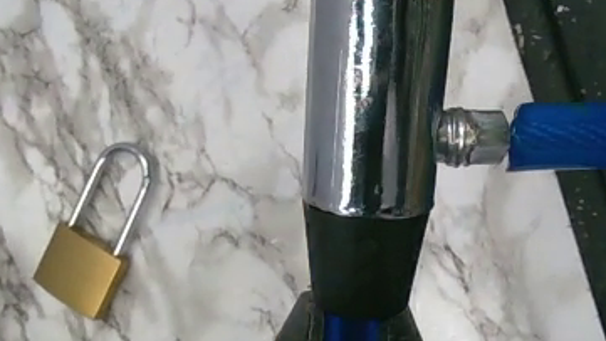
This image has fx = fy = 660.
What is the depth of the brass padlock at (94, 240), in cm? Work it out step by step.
Actual size ~ 11.4 cm
Opposite edges: (65, 302), (139, 148)
Size in the image = sqrt((139 - 65)**2 + (302 - 148)**2) = 171 px
Depth = focal length * actual size / size in the image = 660 * 11.4 / 171 = 44.0 cm
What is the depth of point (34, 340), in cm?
45.7
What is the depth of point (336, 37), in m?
0.105
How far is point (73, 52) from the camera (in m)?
0.452
